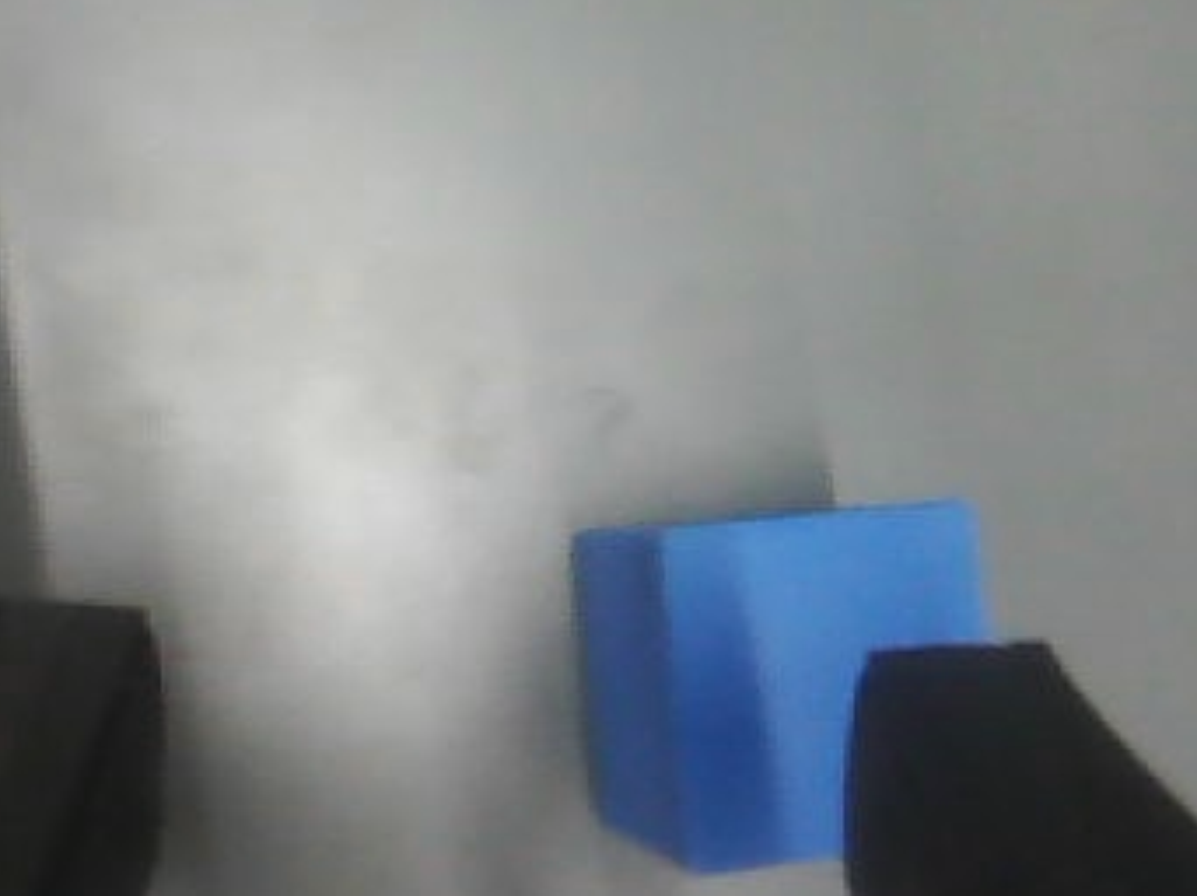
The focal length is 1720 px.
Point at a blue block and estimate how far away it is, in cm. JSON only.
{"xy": [729, 631], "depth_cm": 18.2}
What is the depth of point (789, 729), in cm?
18.2
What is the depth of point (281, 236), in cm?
21.6
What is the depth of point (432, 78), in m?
0.221
